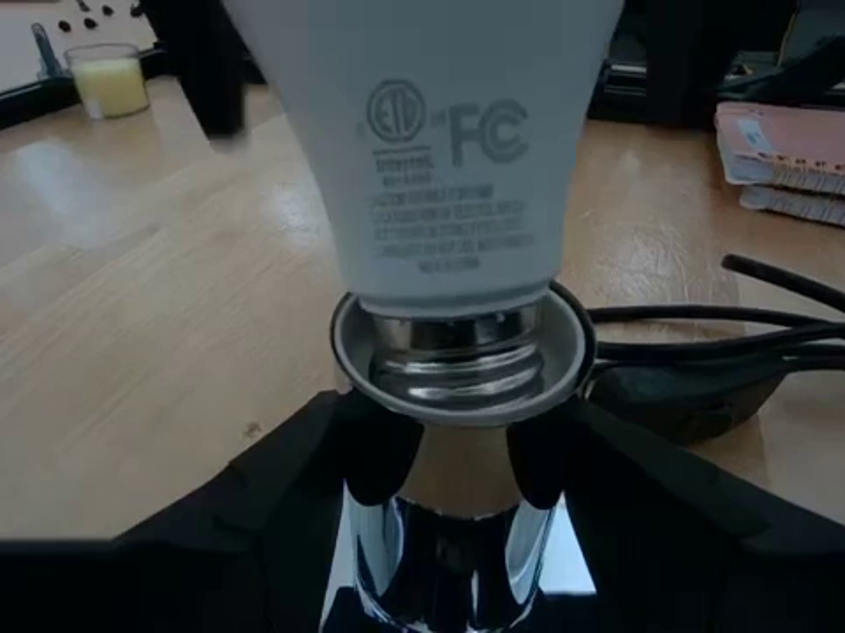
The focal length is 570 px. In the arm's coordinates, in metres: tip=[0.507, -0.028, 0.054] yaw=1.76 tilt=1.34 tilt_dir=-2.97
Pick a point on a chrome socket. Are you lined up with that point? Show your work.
Chrome socket: at (435, 563)
Spot straight below the gripper: (428, 580)
Offset right in the image ≈ -0.003 m
Offset up in the image ≈ -0.022 m, ignoring height (the point only appears above the landing spot because of the viewpoint)
Image right, in the arm's axes = (cos(yaw), sin(yaw)) = (cos(1.76), sin(1.76)) = (-0.188, 0.982)
Image up, in the arm's axes = (-sin(yaw), cos(yaw)) = (-0.982, -0.188)
Move = offset right · image right + offset up · image up = -0.003 · (-0.188, 0.982) + (-0.022) · (-0.982, -0.188) = (0.022, 0.001) m
Target = tip + move = (0.507, -0.028) + (0.022, 0.001) = (0.529, -0.027) m
Distance to move = √(0.022² + 0.001²) = 0.022 m
Lined up (within 0.02 m)? 0.022 ≥ 0.02, so no
